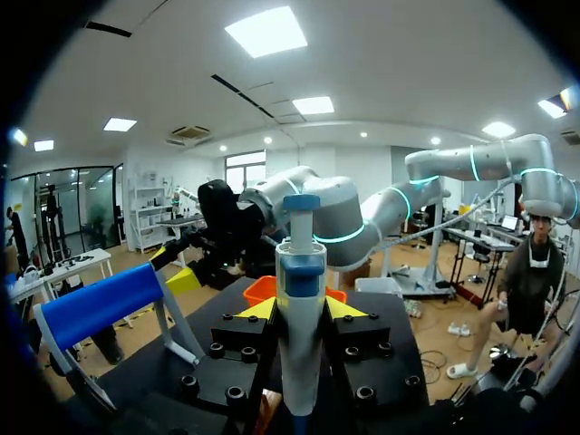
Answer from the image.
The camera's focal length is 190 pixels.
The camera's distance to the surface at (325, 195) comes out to 0.31 m.
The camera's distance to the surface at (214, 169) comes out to 5.93 m.
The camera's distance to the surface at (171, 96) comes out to 1.76 m.
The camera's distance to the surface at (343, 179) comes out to 0.32 m.
